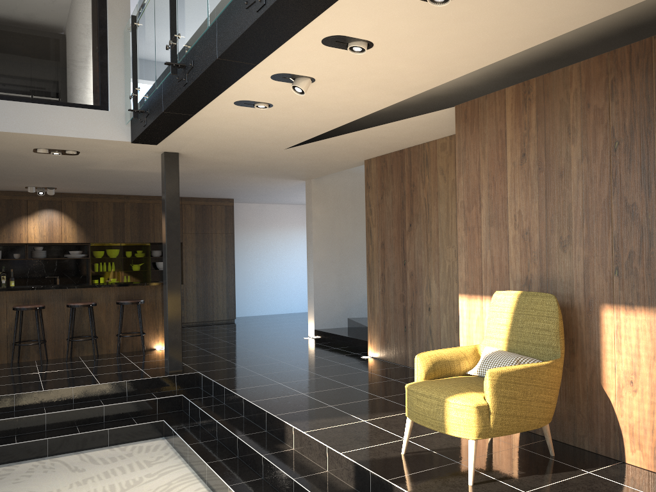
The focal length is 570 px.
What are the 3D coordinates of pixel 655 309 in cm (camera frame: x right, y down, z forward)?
(202, 34, 350)

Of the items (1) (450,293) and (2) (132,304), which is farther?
(2) (132,304)

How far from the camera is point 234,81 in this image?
4180 millimetres

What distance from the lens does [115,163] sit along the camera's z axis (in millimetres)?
7687

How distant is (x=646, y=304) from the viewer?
3547mm

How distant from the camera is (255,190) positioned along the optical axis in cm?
1105

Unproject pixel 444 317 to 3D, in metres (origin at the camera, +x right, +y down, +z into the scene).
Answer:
(1.31, 0.72, 6.41)

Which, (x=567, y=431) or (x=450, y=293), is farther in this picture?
(x=450, y=293)

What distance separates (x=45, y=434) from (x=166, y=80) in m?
3.72

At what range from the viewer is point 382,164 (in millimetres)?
7423

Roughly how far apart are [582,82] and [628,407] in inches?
86.3

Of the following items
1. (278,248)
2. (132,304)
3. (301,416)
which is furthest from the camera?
(278,248)

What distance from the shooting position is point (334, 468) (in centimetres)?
403

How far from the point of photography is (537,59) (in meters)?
4.82

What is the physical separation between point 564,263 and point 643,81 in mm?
1290

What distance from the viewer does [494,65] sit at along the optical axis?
16.2 feet

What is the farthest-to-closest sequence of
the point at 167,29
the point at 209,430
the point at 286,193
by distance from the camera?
the point at 286,193, the point at 209,430, the point at 167,29

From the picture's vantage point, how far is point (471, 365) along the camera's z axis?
4212 mm

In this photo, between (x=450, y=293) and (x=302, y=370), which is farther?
(x=302, y=370)

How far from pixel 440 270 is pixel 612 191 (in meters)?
2.85

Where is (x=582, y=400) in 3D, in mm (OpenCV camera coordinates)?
(1771, 1022, 3951)

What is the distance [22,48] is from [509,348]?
93.7ft

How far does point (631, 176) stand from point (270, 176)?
20.7 ft
